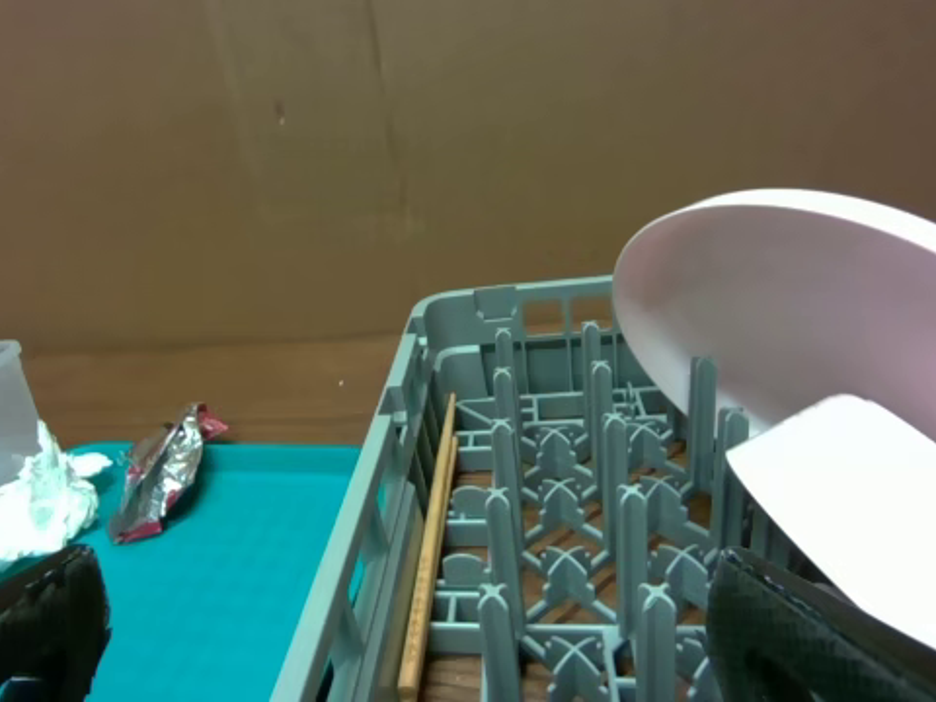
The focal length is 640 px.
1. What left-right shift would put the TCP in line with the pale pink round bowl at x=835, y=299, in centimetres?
Estimate: 16.3 cm to the right.
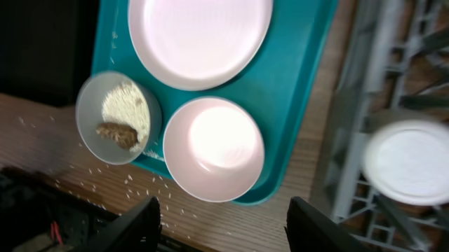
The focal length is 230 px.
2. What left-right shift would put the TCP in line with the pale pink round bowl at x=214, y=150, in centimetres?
Estimate: 1.2 cm to the left.
